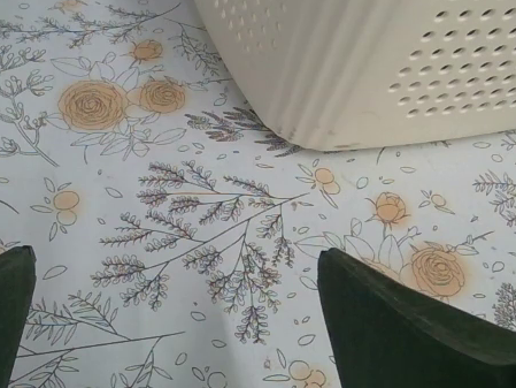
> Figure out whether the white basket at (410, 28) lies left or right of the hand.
It's right for the white basket at (410, 28).
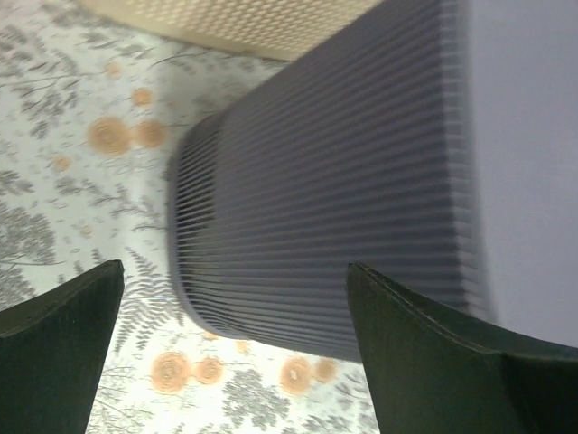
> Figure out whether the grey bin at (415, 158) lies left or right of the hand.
It's right for the grey bin at (415, 158).
